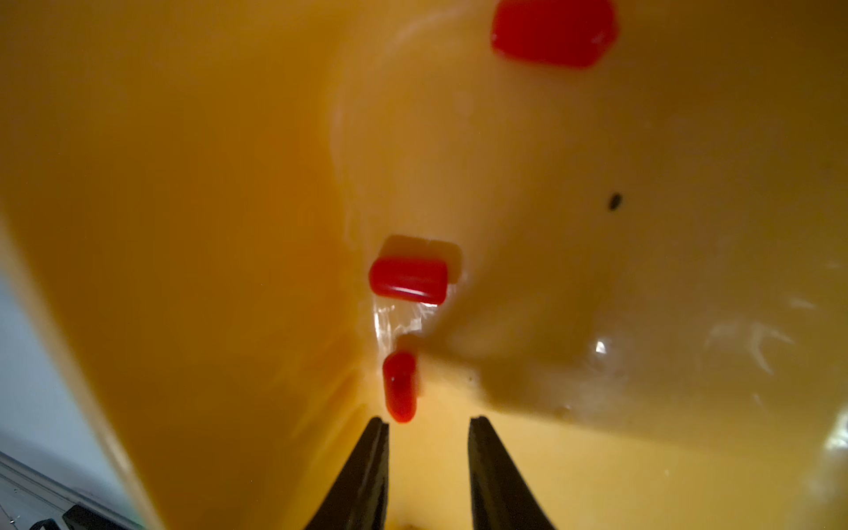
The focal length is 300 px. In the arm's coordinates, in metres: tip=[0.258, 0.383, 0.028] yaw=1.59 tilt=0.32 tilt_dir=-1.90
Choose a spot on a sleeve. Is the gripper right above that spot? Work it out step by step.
Sleeve: pixel (401, 385)
Where the gripper would land: (437, 394)
Offset right in the picture ≈ -0.012 m
Offset up in the picture ≈ 0.007 m
Picture right, in the arm's axes = (cos(yaw), sin(yaw)) = (cos(1.59), sin(1.59)) = (-0.019, 1.000)
Picture up, in the arm's axes = (-sin(yaw), cos(yaw)) = (-1.000, -0.019)
Move = offset right × picture right + offset up × picture up = -0.012 × (-0.019, 1.000) + 0.007 × (-1.000, -0.019) = (-0.007, -0.012) m
Target = tip + move = (0.258, 0.383) + (-0.007, -0.012) = (0.251, 0.371) m
Length of the move = √((-0.007)² + (-0.012)²) = 0.014 m
Lined up (within 0.02 m)? 0.014 < 0.02, so yes
